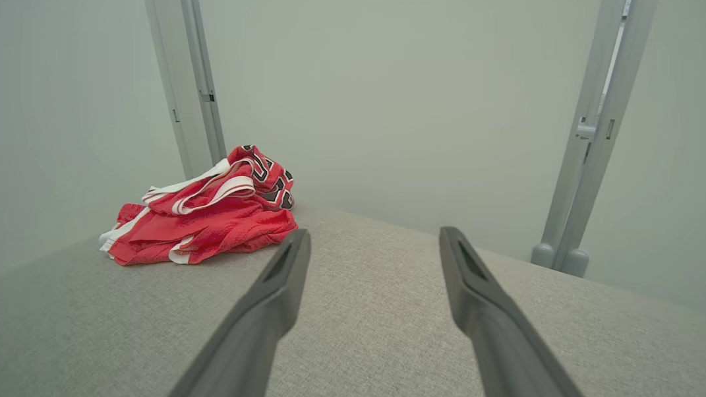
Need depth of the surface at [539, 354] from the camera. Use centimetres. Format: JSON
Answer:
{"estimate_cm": 6.4}
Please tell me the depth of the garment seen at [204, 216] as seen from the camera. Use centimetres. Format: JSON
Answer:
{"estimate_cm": 41.8}
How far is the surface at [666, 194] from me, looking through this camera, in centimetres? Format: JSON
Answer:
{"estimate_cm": 50.9}
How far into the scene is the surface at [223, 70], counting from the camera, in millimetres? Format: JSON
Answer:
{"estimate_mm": 854}
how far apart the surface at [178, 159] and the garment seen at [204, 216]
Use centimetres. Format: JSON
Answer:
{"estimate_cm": 54.5}
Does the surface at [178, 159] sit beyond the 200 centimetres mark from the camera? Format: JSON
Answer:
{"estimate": false}
